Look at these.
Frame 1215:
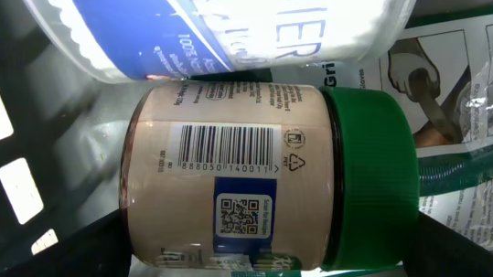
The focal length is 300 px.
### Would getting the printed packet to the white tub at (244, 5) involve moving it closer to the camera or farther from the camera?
Closer.

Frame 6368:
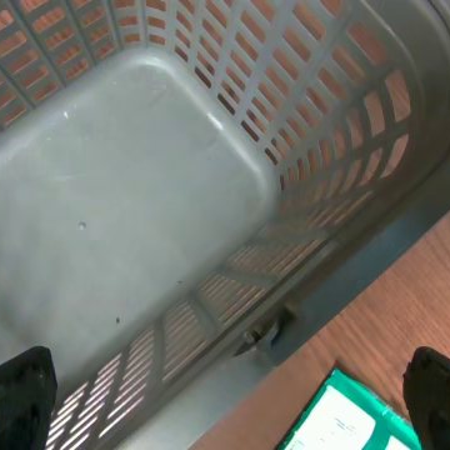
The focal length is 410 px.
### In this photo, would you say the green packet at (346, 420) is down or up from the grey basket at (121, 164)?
Down.

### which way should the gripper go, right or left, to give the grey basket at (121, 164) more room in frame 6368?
Right.

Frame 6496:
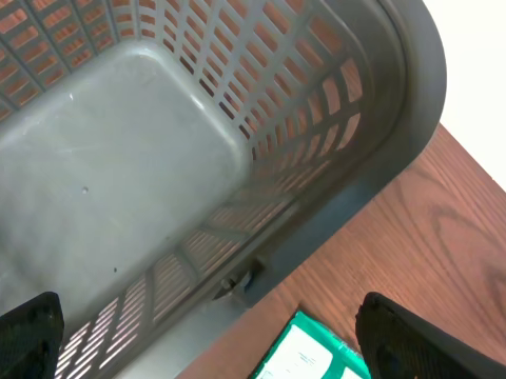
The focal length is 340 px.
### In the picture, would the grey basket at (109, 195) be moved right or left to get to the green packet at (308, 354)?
Right.

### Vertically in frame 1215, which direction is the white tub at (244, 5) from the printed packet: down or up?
Up.

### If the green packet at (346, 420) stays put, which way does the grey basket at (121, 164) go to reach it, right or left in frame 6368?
Right.

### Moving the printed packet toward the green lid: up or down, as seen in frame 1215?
Down.

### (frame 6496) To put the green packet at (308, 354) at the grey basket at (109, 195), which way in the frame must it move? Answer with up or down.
Up.

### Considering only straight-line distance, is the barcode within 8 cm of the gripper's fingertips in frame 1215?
Yes.

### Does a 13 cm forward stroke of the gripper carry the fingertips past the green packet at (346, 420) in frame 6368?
No.

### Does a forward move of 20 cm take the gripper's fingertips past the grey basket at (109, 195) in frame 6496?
No.

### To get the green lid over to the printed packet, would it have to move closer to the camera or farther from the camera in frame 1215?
Farther.

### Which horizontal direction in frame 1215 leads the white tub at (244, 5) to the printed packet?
Right.

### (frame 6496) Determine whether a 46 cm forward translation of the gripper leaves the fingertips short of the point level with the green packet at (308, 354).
No.

